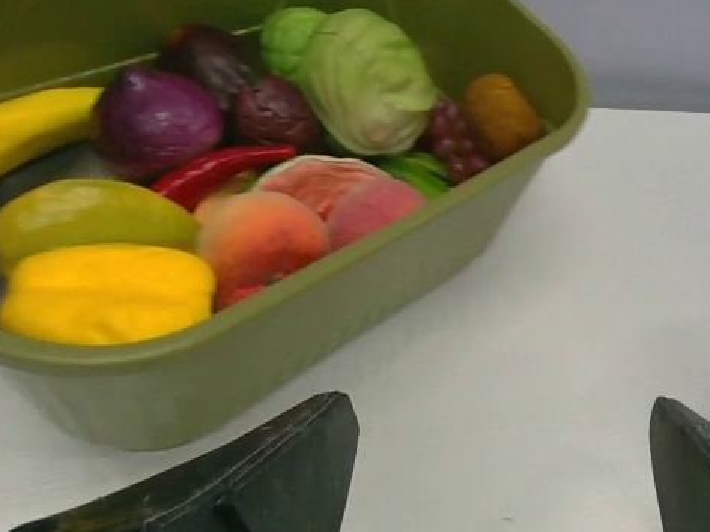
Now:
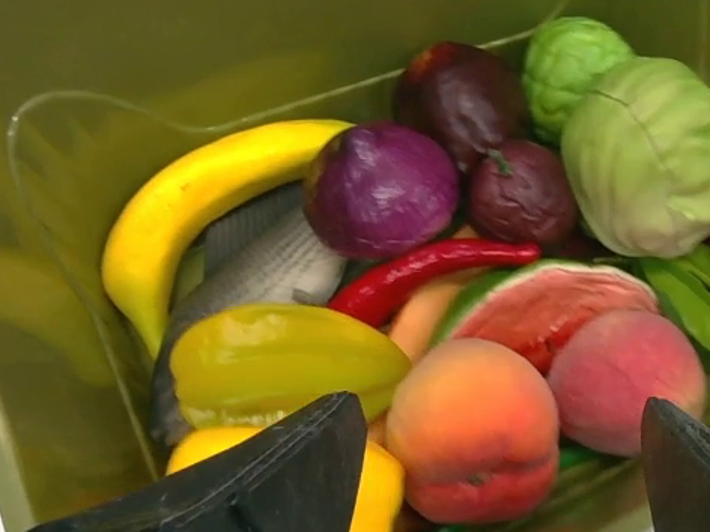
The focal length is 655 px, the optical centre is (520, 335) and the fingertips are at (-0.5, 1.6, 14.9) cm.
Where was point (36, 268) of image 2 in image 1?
out of view
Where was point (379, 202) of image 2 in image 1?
[158, 115]
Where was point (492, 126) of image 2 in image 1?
[242, 74]
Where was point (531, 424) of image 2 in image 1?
[307, 226]
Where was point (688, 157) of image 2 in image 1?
[387, 62]
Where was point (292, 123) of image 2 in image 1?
[68, 89]
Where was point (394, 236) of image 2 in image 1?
[176, 143]
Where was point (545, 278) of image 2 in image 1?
[304, 166]
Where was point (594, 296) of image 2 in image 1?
[346, 183]
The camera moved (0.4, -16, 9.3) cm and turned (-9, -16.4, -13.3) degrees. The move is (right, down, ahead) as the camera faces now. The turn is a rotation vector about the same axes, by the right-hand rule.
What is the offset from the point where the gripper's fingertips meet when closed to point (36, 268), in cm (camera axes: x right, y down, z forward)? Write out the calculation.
Same point in image 1: out of view, so can't triangulate
Depth by eye ≈ 25.7 cm
Right of the camera ≈ -19.2 cm
Down from the camera ≈ -2.7 cm
Offset = (right, down, depth) - fingertips = (-19.2, -2.7, 25.7) - (-0.5, 1.6, 14.9) = (-18.7, -4.3, 10.8) cm
Between the fingers? no
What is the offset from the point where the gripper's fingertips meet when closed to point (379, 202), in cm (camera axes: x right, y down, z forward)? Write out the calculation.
Same point in image 1: (158, 115)
Lens distortion: small
Corrected for the turn = (158, 115) rotated by (9, 16.4, 13.3) degrees = (424, -34)
Parallax in y = -34 - 202 = -236 px
Pixels from centre = -34 - 335 = -369 px
Depth = (focal length × move down - pixels from centre × move ahead) / parallax = (655 × (-16) - (-369) × 9.3) / (-236) = (-10480 - (-3431.7)) / (-236) = -7048.3 / (-236) = 29.9 cm
Right of the camera = (x - centre x) × depth / focal length = (379 - 520) × 29.9 / 655 = -6.4 cm
Down from the camera = (y - centre y) × depth / focal length = (202 - 335) × 29.9 / 655 = -6.1 cm
Offset = (right, down, depth) - fingertips = (-6.4, -6.1, 29.9) - (-0.5, 1.6, 14.9) = (-5.9, -7.7, 15.0) cm
Between the fingers? no
